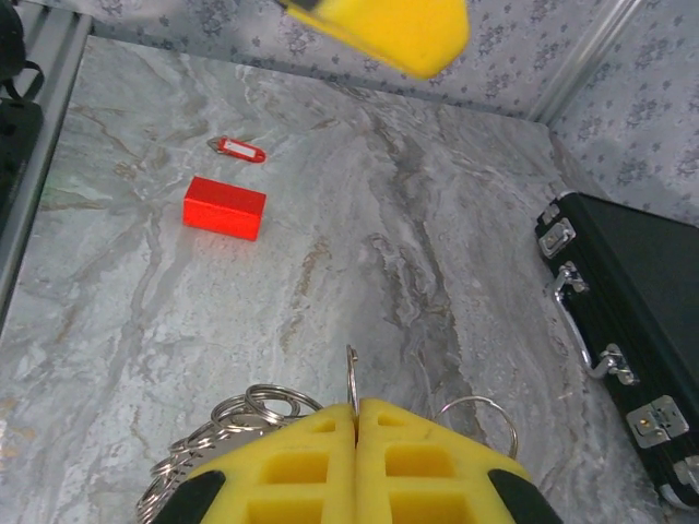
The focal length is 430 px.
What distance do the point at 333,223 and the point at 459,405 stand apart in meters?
0.194

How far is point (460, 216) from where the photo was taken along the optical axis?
479 millimetres

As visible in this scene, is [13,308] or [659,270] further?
[659,270]

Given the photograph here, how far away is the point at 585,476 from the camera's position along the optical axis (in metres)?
0.309

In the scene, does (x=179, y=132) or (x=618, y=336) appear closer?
(x=618, y=336)

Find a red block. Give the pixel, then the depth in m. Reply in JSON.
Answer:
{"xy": [223, 207], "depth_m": 0.330}

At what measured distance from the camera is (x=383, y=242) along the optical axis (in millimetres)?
408

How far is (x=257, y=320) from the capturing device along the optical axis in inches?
12.14

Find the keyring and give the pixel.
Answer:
(351, 380)

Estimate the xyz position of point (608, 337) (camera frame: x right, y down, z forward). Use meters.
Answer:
(0.223, 0.065, 0.367)

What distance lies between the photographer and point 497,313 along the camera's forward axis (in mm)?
393

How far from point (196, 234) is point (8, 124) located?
0.177m

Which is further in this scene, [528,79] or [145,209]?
[528,79]

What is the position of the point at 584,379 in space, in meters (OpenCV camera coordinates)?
(0.206, 0.103, 0.373)

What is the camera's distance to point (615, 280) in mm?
375

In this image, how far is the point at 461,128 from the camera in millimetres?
634

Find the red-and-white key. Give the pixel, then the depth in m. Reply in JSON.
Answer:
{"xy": [238, 150], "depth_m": 0.425}

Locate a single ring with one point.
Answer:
(482, 419)

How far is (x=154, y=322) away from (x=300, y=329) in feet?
0.327

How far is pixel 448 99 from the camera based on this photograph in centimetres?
72.8

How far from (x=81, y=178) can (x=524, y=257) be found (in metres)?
0.432
